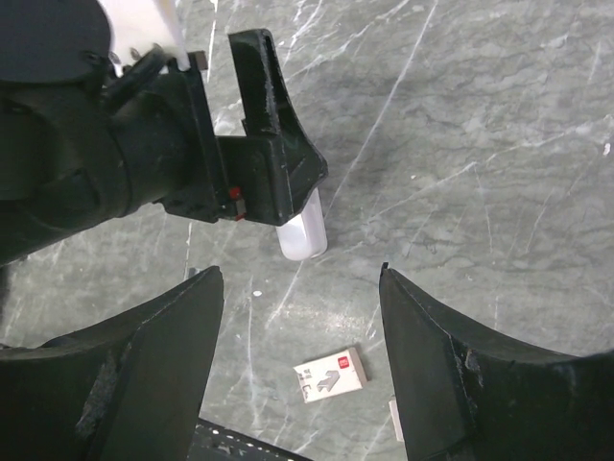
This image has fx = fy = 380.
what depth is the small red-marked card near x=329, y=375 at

30.3 cm

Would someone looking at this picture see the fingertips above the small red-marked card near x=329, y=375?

Yes

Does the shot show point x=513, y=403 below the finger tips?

Yes

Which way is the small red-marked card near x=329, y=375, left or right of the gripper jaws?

Right

